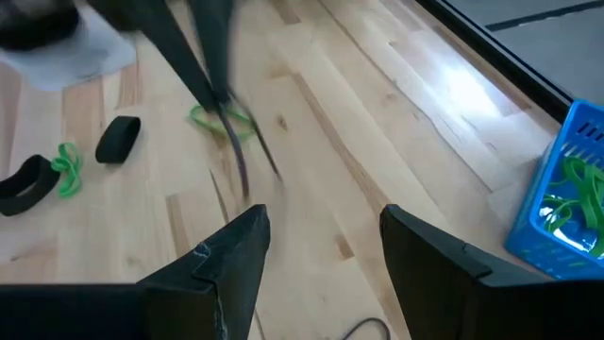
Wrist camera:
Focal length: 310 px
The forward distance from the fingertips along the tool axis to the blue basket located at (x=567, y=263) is 7.2 cm.
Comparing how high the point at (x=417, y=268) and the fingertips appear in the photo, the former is lower.
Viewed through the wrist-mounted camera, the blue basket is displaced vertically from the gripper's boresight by 7.5 cm down.
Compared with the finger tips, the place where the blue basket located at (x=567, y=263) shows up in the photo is lower.
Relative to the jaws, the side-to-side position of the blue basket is 16.7 cm to the right.
